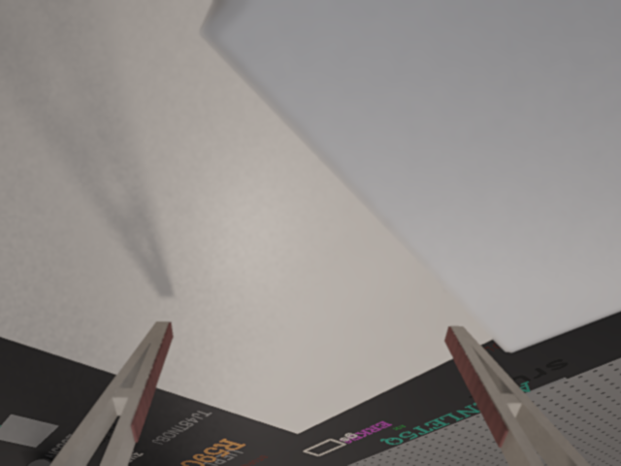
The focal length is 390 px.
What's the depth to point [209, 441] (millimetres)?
194 millimeters

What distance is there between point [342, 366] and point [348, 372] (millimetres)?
5 millimeters

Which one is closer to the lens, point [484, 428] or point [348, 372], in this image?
point [348, 372]

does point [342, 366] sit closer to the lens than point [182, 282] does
no

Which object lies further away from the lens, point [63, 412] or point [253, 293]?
point [63, 412]

